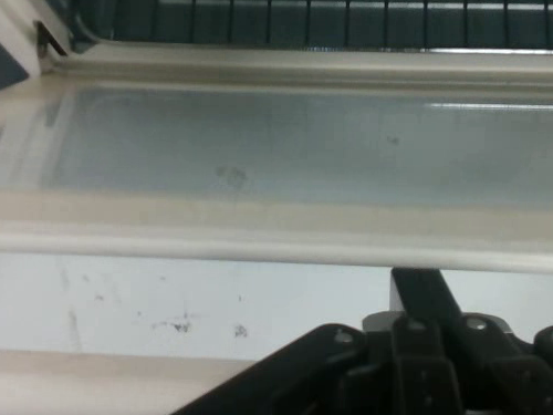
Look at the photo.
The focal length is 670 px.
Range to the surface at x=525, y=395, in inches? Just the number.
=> 4.1
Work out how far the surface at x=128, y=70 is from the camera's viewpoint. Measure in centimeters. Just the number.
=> 40.8
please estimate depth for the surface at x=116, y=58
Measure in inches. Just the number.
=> 16.0
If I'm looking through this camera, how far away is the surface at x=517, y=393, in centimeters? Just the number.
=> 10.6
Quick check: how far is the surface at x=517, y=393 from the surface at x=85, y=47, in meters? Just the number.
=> 0.366
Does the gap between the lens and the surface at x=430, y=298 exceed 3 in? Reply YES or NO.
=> YES.
